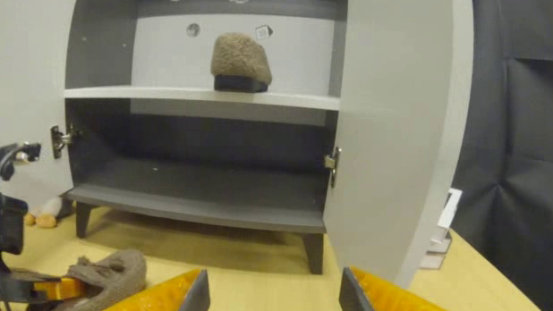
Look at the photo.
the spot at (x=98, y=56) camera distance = 48 cm.
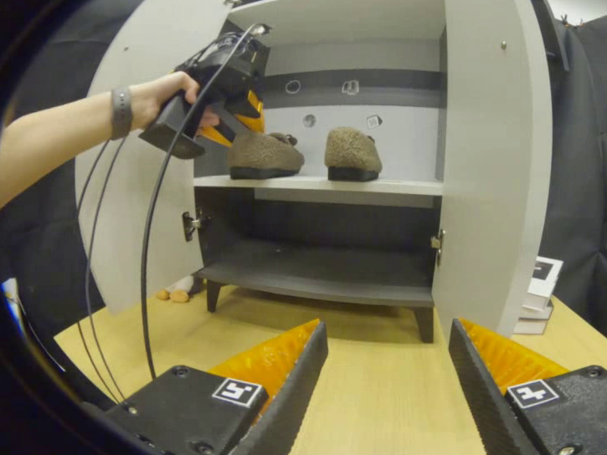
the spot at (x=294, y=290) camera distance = 43 cm.
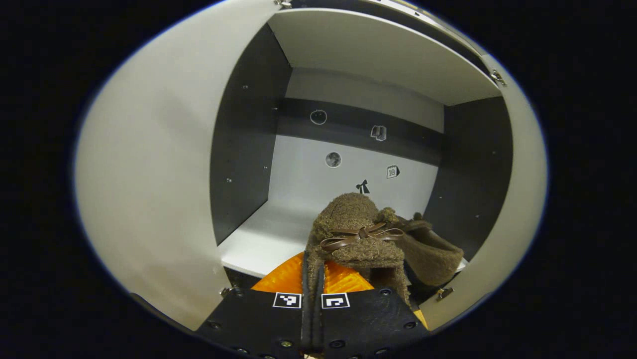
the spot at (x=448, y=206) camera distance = 32 cm.
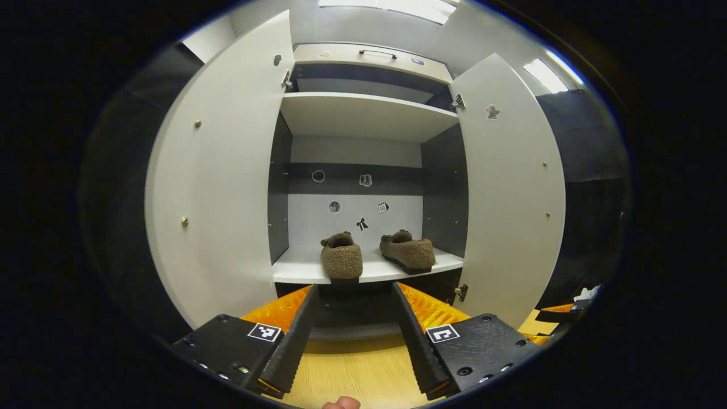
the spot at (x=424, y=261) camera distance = 33 cm.
